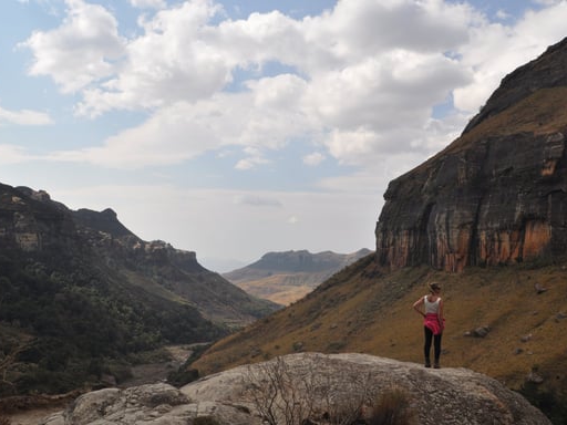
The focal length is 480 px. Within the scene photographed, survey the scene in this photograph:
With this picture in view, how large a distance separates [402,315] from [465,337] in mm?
12270

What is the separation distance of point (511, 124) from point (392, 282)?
27.1 m

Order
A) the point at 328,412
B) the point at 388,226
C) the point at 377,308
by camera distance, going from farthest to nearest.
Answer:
1. the point at 388,226
2. the point at 377,308
3. the point at 328,412

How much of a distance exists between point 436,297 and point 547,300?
38.1 meters

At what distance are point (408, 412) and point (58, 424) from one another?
24.8 feet

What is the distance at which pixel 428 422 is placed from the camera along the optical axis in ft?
30.6

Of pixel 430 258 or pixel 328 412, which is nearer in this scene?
pixel 328 412

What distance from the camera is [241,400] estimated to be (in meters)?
10.5

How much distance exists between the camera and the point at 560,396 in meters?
32.0

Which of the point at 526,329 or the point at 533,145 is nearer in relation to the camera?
the point at 526,329

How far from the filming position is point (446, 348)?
4470 centimetres

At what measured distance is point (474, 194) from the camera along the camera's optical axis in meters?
60.0

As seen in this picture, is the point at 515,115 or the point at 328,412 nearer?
the point at 328,412

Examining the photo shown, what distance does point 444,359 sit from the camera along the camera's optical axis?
42.5 metres

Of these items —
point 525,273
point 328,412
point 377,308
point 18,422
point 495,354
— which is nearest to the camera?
point 328,412

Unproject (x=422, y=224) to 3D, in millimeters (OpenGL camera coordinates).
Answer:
(20516, -1717, -69798)

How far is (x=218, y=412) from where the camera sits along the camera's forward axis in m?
9.15

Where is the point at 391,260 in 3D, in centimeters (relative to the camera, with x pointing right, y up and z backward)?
(1743, -776, -7649)

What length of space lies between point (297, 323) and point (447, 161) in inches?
1342

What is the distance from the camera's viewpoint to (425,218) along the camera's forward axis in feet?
228

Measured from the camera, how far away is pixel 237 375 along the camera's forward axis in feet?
38.1

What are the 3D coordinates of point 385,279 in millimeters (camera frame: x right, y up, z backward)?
(15696, -10246, -72618)

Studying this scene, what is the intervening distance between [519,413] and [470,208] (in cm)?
5320
